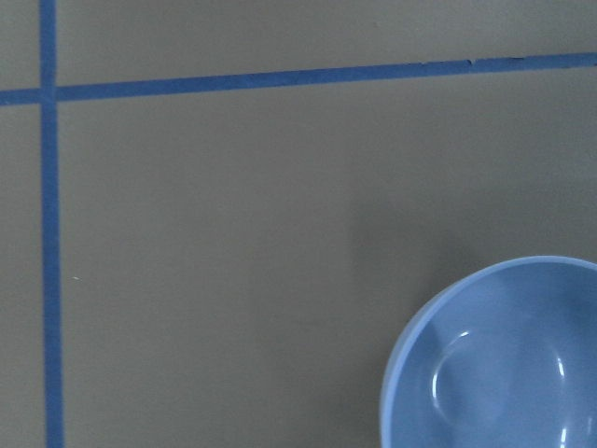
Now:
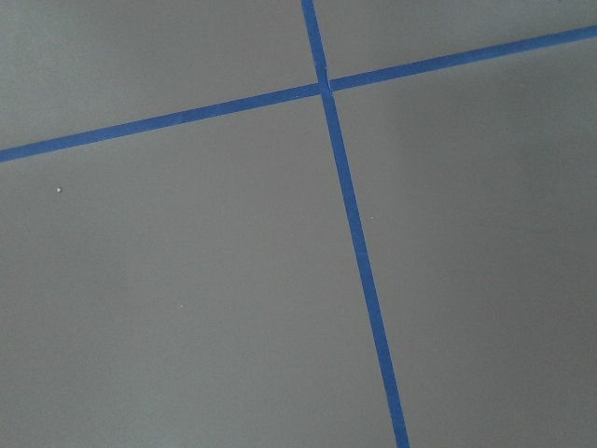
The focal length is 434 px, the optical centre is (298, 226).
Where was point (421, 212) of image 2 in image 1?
[146, 279]
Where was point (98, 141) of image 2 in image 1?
out of view
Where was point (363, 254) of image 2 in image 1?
[54, 327]
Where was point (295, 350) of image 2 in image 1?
out of view
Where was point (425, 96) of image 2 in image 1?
[179, 126]
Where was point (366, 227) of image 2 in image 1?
[66, 290]
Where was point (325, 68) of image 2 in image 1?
[53, 72]
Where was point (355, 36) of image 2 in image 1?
[101, 37]
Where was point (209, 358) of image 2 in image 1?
out of view
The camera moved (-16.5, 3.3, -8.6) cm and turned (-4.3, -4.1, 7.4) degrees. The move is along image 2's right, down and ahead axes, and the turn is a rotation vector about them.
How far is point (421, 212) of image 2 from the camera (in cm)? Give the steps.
Same point in image 1: (146, 279)
Lens distortion: small
Corrected for the turn = (146, 279) rotated by (4.3, 4.1, -7.4) degrees = (187, 262)
Parallax in x = 187 - 421 = -234 px
Pixels from centre = 187 - 298 = -111 px
Depth = (focal length × move right - pixels from centre × move ahead) / parallax = (434 × (-16.5) - (-111) × (-8.6)) / (-234) = (-7161 - 954.6) / (-234) = -8115.6 / (-234) = 34.7 cm
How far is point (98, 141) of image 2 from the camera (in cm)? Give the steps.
Same point in image 1: out of view, so can't triangulate
Estimated depth ≈ 35.4 cm
